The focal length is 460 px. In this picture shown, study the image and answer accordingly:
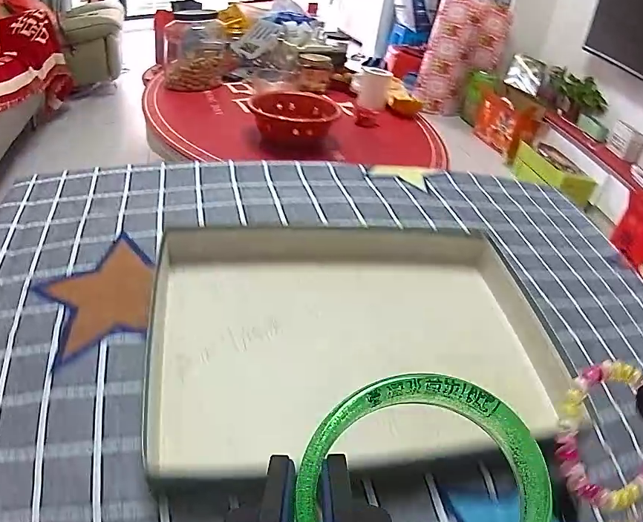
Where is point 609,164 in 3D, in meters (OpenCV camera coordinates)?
(1.289, -0.502, 1.765)

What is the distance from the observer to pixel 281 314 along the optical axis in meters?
0.33

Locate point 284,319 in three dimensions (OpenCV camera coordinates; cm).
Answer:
(-2.7, 4.3, 33.1)

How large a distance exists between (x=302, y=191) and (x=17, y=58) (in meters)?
1.72

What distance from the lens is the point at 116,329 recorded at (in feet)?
1.00

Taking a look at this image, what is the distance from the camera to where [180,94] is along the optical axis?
1.07 meters

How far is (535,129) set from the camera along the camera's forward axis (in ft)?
7.12

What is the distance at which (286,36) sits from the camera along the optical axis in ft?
4.06

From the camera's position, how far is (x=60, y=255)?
0.36 m

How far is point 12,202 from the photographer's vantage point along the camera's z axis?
41.8cm

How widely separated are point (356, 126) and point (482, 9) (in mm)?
1878

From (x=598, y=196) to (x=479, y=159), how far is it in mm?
612

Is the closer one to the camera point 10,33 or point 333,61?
point 333,61

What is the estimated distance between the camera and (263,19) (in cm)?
128.2

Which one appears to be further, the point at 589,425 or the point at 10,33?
the point at 10,33

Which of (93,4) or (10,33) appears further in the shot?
(93,4)

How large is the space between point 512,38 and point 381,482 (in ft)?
9.36
